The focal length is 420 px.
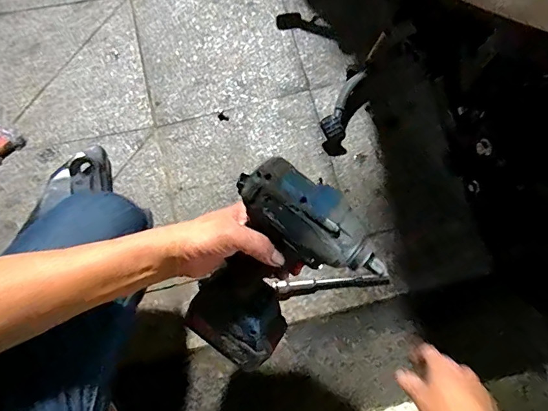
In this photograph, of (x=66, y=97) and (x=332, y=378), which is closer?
(x=332, y=378)

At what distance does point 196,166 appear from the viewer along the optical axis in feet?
2.543

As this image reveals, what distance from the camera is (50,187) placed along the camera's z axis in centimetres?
69.4

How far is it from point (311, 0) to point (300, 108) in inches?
7.99

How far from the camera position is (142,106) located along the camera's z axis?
0.802m

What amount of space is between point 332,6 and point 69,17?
521 millimetres

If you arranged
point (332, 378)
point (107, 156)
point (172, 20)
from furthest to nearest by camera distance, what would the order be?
point (172, 20), point (107, 156), point (332, 378)

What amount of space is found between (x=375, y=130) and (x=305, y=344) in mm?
402

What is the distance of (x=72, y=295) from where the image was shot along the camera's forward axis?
0.385 m

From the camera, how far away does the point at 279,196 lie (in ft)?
1.279

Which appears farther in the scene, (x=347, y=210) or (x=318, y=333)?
(x=318, y=333)

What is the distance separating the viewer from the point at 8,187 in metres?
0.743

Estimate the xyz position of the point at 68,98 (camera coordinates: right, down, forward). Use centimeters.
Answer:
(-38.6, -20.1, 79.6)

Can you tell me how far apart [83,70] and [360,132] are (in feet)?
1.777

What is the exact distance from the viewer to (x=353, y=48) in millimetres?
808

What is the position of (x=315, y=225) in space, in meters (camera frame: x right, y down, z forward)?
(0.038, 0.018, 0.383)

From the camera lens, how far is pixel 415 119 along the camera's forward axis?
74.2 centimetres

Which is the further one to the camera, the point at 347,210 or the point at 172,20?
the point at 172,20

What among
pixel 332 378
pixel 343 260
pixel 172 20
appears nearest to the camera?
pixel 343 260

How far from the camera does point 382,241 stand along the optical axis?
0.730 m

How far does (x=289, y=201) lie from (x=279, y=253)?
62 millimetres

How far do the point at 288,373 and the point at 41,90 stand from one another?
0.680 meters

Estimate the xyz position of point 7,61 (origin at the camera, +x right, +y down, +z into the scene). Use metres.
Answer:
(-0.504, -0.274, 0.805)
